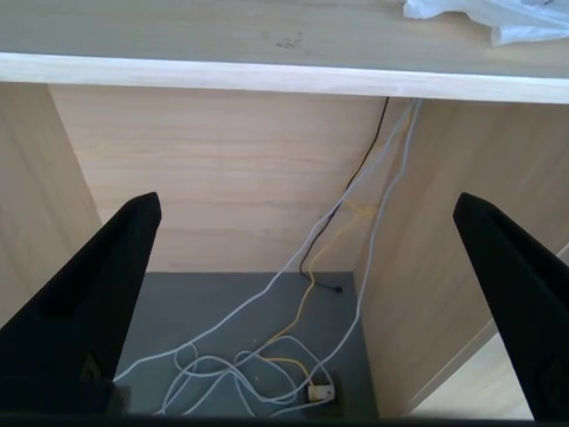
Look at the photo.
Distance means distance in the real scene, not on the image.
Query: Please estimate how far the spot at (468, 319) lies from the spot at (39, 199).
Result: About 81.1 centimeters apart.
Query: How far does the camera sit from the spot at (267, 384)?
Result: About 103.6 centimeters.
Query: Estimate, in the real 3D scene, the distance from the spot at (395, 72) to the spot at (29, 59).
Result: That's roughly 23.4 centimeters.
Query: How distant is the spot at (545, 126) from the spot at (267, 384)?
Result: The distance is about 87.6 centimeters.
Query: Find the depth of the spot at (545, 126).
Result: The camera is 48.2 centimeters from the spot at (545, 126).
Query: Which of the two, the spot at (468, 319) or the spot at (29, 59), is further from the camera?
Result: The spot at (468, 319) sits farther back.
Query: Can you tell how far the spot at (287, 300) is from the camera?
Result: 117.4 centimeters, roughly.
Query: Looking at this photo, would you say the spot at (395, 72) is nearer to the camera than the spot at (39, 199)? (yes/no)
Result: yes
